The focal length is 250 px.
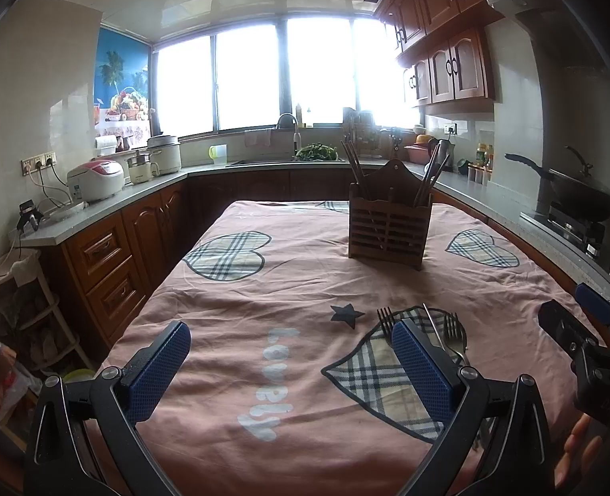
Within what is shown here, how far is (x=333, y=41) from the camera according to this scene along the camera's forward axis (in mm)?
1712

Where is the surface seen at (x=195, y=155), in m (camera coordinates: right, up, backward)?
(-0.988, 0.856, -1.989)

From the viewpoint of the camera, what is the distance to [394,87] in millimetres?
1853

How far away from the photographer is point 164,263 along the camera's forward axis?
1.274 meters

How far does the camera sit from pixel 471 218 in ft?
2.164

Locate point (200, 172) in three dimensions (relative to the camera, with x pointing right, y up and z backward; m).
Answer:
(-0.704, 0.519, -1.511)

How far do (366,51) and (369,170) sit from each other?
141.7 centimetres

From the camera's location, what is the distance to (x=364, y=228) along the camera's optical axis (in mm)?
437

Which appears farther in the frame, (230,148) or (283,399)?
(230,148)

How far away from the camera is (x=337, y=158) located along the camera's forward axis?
1.685 meters

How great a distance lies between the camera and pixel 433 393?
67 millimetres

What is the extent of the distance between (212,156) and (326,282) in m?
1.757

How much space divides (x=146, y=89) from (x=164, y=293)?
2.534 meters

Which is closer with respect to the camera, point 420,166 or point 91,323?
point 91,323

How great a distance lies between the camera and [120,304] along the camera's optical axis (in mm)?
873

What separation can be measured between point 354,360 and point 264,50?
252.8 centimetres

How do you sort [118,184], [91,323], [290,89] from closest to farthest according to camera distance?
[91,323] < [118,184] < [290,89]

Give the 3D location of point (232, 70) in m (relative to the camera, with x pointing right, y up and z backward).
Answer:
(-0.663, 1.703, -1.835)

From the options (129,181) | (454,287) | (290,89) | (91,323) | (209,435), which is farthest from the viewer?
(290,89)

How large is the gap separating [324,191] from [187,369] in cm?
146.6

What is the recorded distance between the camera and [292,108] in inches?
78.50

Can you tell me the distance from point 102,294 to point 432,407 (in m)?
1.133

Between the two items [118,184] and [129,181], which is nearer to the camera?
[118,184]
